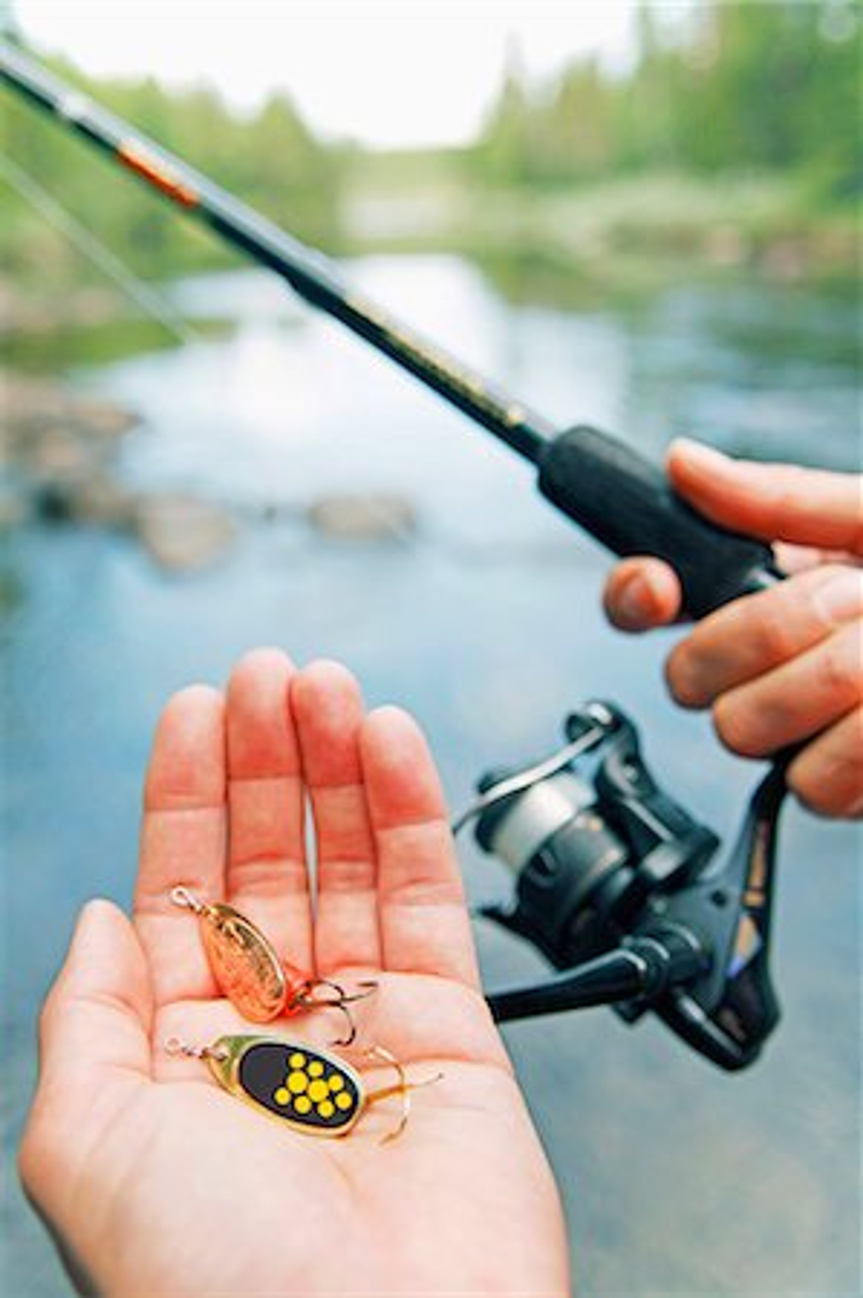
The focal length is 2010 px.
**Depth reading at the fishing reel?**
That's 55 centimetres.

**Depth reading at the black rod handle at (650, 517)?**
That's 59 centimetres.

**Depth reading at point (298, 786)?**
That's 54 centimetres.

**Depth reading at the yellow spotted spinner lure at (298, 1083)?**
That's 48 centimetres.

**Depth reading at the copper lure at (261, 970)?**
That's 50 centimetres.

**Depth reading at point (365, 768)?**
That's 52 centimetres.

